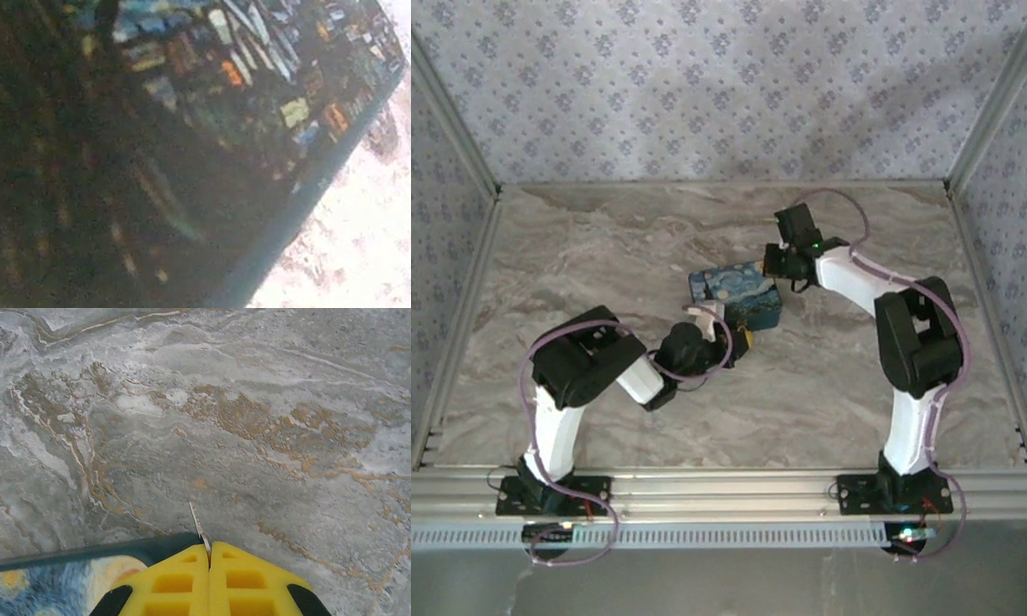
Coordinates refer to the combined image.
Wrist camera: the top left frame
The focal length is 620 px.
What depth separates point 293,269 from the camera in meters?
0.217

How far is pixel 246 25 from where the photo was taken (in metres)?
0.093

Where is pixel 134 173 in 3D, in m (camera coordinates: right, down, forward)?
(-0.007, 0.002, 0.064)

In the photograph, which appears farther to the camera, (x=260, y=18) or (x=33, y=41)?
(x=260, y=18)

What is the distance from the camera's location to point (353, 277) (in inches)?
10.05

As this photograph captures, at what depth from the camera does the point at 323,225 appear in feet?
0.840

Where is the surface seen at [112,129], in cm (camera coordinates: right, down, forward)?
(-1.0, -0.3, 6.4)

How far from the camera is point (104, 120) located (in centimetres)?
6.4

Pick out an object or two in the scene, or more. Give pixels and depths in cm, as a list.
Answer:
- box (76, 16): 6.5 cm

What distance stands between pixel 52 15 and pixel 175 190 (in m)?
0.023

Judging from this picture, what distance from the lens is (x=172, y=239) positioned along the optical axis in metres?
0.064

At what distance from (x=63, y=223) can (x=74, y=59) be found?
0.018 metres

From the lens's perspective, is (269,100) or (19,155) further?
(269,100)

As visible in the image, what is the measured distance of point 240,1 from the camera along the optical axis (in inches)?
3.74

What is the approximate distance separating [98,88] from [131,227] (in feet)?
0.050

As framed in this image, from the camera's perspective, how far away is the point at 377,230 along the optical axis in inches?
11.89

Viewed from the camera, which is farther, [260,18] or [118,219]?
[260,18]
